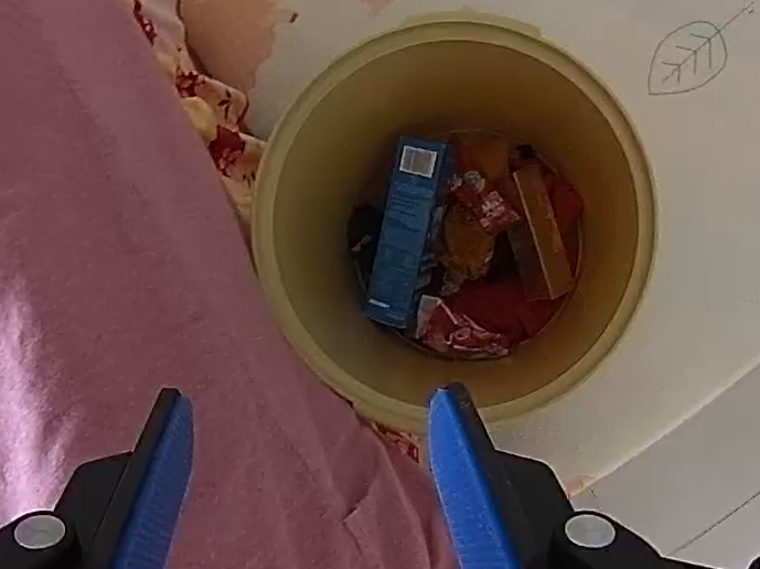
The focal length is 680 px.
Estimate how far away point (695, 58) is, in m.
0.64
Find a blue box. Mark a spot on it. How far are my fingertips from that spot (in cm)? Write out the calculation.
Where the fingertips would meet: pixel (312, 420), depth: about 12.9 cm
Blue box: pixel (404, 232), depth: about 62.8 cm
Ahead = object depth - fingertip depth = 62.8 - 12.9 = 49.9 cm
Right of the fingertips: about 9.0 cm
Down from the fingertips: about -3.8 cm
Distance = sqrt(ahead^2 + right^2 + down^2) = sqrt(49.9^2 + 9.0^2 + (-3.8)^2) = 50.8 cm
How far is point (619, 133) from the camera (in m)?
0.42
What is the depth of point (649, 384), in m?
0.64
